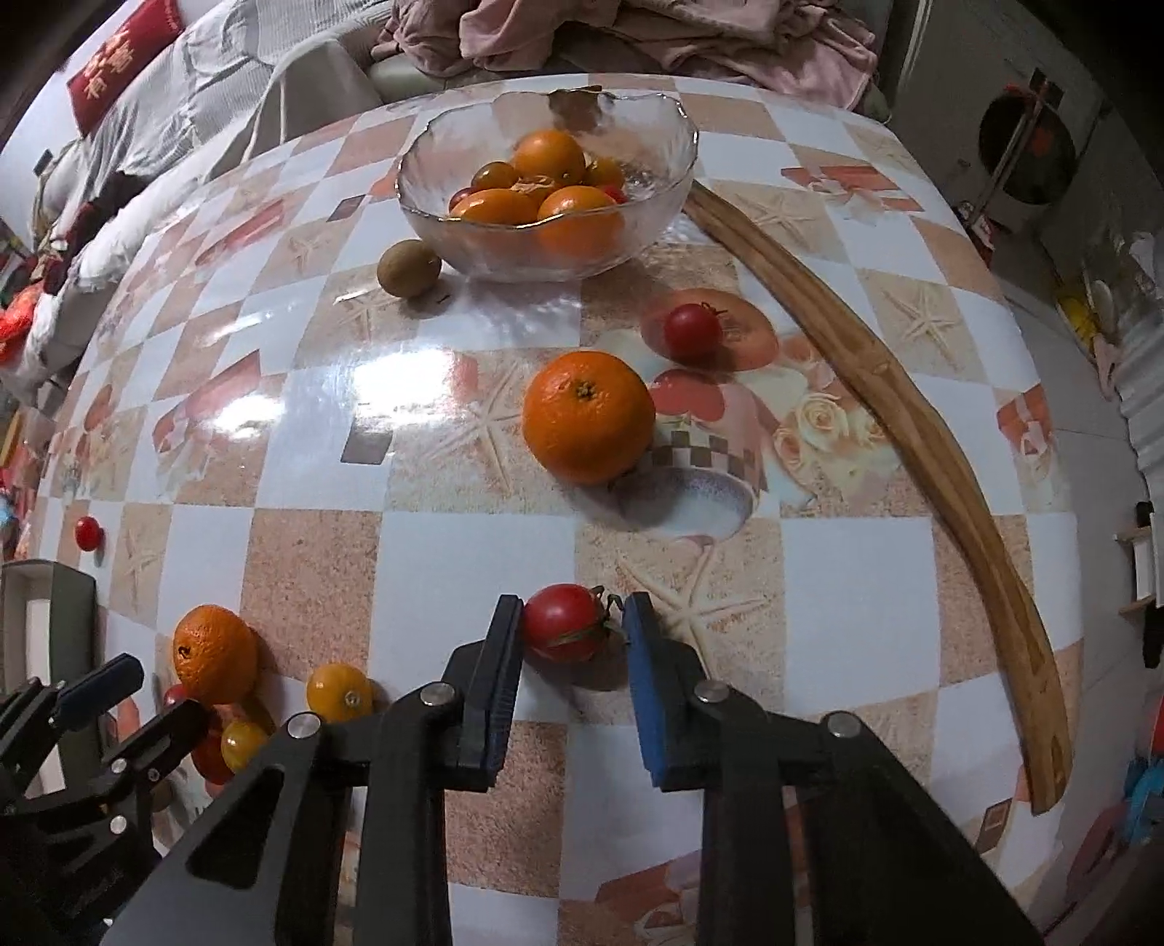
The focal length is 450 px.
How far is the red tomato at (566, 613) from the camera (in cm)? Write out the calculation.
Actual span ~ 2.2 cm
Endpoints: (565, 664), (568, 583)
Apparent span = sqrt((568 - 565)**2 + (664 - 583)**2) = 81 px
Depth = focal length * actual span / apparent span = 450 * 2.2 / 81 = 12.2 cm
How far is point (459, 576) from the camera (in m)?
0.135
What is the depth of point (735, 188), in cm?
18.5
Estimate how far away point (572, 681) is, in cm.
12.3
